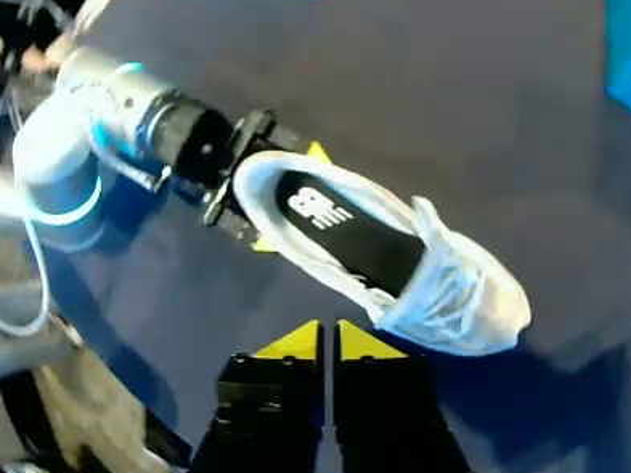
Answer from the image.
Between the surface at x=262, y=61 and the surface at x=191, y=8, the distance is 0.222 m.
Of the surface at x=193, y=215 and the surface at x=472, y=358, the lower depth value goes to the surface at x=472, y=358.
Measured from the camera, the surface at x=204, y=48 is 0.435 m away.
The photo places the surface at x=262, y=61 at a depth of 0.402 m.
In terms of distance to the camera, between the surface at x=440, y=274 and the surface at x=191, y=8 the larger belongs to the surface at x=191, y=8.
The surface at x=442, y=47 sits 0.336 m from the camera.
